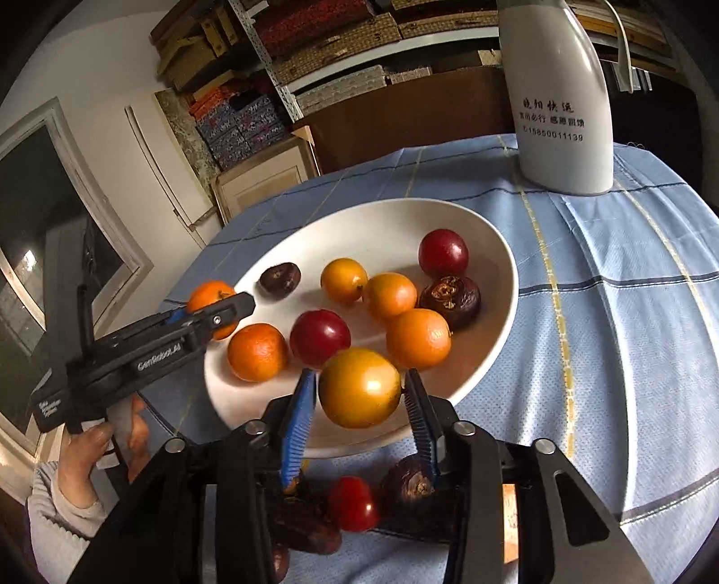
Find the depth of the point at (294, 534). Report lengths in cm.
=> Around 8.9 cm.
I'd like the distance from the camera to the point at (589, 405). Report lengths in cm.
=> Around 10.8 cm.
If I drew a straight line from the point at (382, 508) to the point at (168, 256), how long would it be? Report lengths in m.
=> Around 1.439 m.
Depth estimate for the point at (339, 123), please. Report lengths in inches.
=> Around 37.9 in.
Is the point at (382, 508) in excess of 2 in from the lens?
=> Yes.
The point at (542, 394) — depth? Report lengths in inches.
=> Around 5.0 in.
